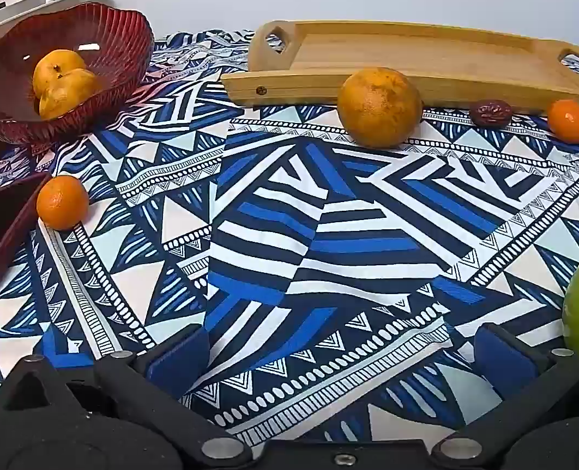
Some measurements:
The estimated distance from the surface at 373,171 to the surface at 460,121 is 3.8 in.
The estimated distance from the surface at 233,113 to the surface at 14,75 is 10.9 in.
The estimated distance from the surface at 60,390 to the surface at 562,377 is 4.3 in.
